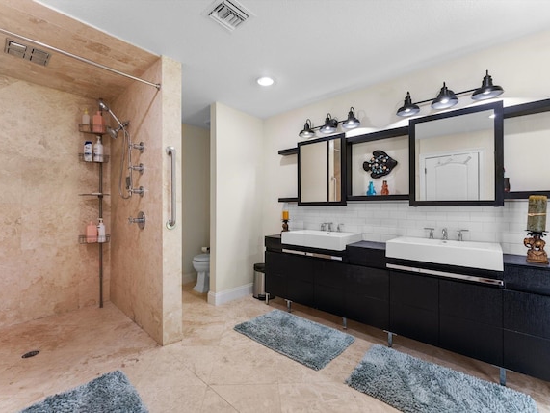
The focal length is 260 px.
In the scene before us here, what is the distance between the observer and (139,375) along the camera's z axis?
5.98ft

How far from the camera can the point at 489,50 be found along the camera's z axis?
6.96 feet

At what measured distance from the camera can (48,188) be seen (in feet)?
8.98

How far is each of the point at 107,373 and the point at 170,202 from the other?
1.29 metres

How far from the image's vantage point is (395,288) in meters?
2.17

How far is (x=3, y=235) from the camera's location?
2.48 m

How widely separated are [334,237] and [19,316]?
3169 millimetres

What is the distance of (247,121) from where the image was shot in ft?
11.7

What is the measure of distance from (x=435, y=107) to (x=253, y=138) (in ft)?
7.14

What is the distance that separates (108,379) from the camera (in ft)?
5.78

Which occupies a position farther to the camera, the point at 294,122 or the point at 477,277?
the point at 294,122

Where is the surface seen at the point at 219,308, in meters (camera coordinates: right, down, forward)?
(-0.65, 1.18, 3.05)

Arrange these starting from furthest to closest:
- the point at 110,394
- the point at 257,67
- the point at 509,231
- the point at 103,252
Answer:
the point at 103,252 > the point at 257,67 > the point at 509,231 > the point at 110,394

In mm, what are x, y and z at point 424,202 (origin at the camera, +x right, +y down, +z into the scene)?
(1302, -38, 2322)

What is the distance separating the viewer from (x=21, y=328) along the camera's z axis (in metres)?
2.48

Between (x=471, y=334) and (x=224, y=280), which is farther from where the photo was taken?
(x=224, y=280)

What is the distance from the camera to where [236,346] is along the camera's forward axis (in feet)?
7.30

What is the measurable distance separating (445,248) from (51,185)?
372 centimetres

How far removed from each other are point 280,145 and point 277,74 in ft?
3.62

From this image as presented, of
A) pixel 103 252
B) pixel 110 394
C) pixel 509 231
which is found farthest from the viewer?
pixel 103 252

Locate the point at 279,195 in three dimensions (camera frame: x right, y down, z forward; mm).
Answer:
(62, -151, 3583)

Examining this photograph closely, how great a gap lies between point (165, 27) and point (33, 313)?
2.98 metres

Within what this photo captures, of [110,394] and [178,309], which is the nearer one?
[110,394]
